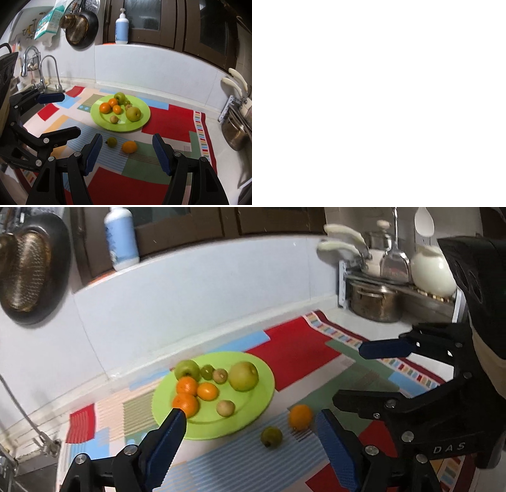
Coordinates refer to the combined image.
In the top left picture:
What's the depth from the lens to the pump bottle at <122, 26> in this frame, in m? Maybe 0.308 meters.
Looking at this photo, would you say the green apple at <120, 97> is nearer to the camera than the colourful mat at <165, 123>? no
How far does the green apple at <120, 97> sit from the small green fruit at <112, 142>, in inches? 7.7 inches or so.
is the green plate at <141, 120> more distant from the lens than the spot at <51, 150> yes
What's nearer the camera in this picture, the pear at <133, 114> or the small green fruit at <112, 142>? That's the small green fruit.
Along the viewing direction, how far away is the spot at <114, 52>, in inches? Somewhere near 15.0 inches.
